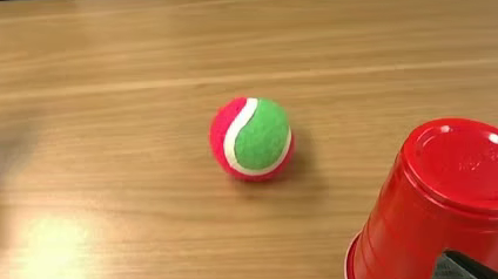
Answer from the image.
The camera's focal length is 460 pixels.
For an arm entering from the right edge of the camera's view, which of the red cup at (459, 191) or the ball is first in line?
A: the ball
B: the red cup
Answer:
B
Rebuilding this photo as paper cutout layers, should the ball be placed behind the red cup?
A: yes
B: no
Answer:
A
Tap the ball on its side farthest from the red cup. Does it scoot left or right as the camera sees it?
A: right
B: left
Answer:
A
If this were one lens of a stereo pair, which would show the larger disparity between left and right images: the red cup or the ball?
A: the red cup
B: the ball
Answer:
A
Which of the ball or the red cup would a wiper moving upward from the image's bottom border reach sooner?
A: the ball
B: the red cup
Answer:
B
